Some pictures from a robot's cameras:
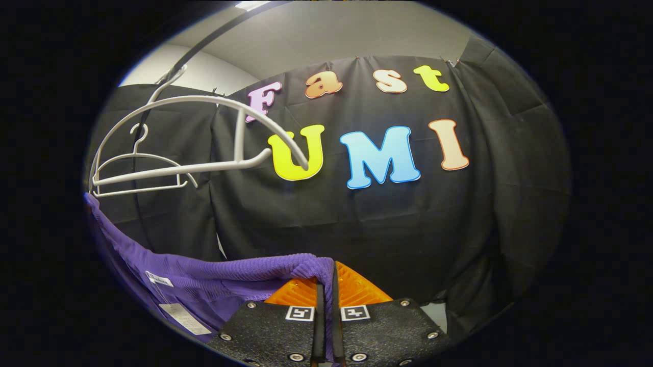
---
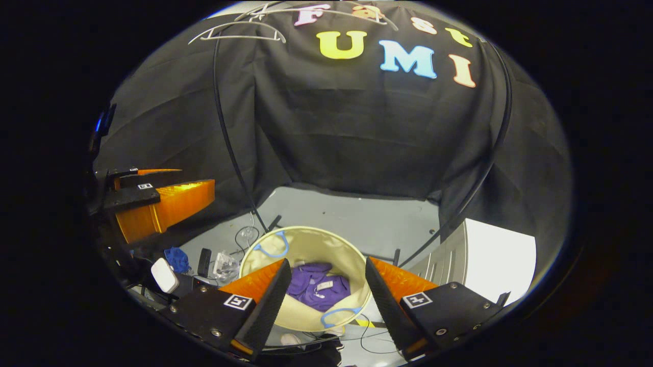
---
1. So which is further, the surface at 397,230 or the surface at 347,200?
surface at 347,200
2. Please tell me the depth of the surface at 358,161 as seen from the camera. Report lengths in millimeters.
1058
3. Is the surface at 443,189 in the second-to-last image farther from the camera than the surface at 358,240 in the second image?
no
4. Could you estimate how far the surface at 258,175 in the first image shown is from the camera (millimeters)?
825
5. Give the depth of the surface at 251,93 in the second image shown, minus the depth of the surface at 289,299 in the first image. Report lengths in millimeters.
789
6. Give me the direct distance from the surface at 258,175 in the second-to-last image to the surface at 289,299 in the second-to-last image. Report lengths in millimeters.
840
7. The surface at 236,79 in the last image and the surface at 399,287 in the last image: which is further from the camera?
surface at 236,79 in the last image
